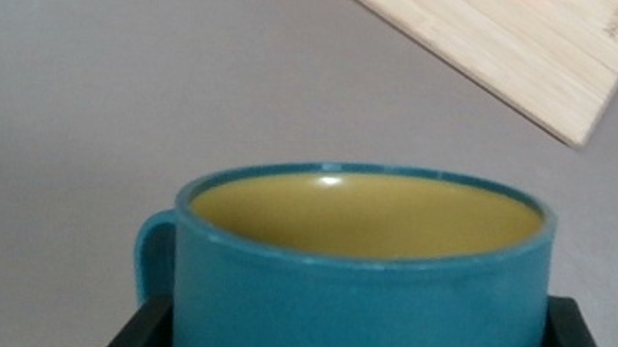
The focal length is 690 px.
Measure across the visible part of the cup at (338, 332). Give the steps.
True size ≈ 6.7 cm
Opposite edges: (175, 332), (541, 332)
Size in the image = 541 − 175 = 366 px
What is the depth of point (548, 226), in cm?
13.2
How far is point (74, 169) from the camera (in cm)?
45.1
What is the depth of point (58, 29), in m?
0.464
